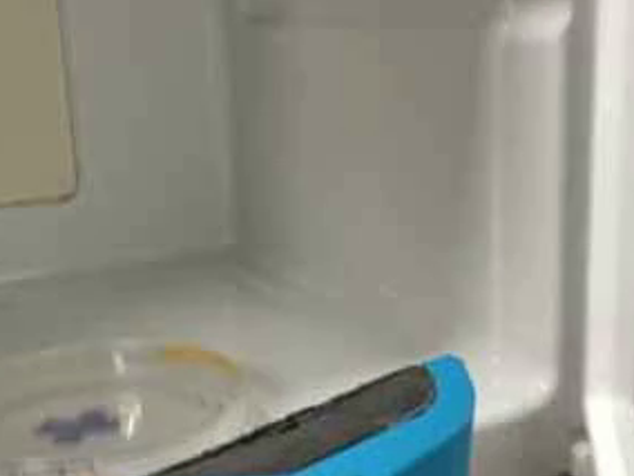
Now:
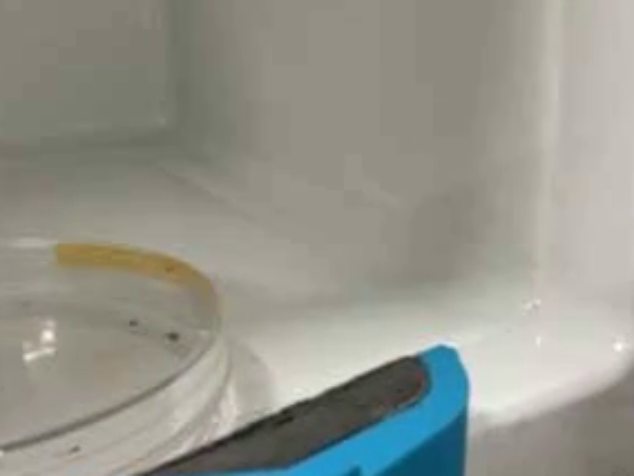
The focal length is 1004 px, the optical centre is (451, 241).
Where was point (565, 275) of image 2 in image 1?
[509, 342]
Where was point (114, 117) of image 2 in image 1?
[195, 241]
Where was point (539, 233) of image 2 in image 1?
[492, 316]
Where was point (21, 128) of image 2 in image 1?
[130, 251]
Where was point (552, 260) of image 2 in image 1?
[501, 333]
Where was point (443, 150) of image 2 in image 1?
[431, 264]
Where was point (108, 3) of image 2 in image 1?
[193, 161]
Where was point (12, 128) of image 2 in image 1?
[123, 251]
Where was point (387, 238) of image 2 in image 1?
[396, 323]
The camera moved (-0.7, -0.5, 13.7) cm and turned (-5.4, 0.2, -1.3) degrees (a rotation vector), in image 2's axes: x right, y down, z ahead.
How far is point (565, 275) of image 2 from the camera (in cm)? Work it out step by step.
Same point in image 1: (509, 342)
Lens distortion: small
With the camera's turn undone = (509, 342) rotated by (5.4, -0.2, 1.3) degrees = (504, 248)
Shift in x = 504 - 565 = -61 px
Pixels from centre = 504 - 451 = 53 px
Depth = (focal length * move right - pixels from centre * move ahead) / shift = (1004 * (-0.7) - 53 * 13.7) / (-61) = (-702.8 - 726.1) / (-61) = -1428.9 / (-61) = 23.4 cm
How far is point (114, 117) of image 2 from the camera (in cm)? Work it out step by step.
Same point in image 1: (195, 241)
Lens distortion: small
With the camera's turn undone = (195, 241) rotated by (5.4, -0.2, 1.3) degrees = (191, 140)
Shift in x = 191 - 114 = 77 px
Pixels from centre = 191 - 451 = -260 px
Depth = (focal length * move right - pixels from centre * move ahead) / shift = (1004 * (-0.7) - (-260) * 13.7) / 77 = (-702.8 - (-3562)) / 77 = 2859.2 / 77 = 37.1 cm
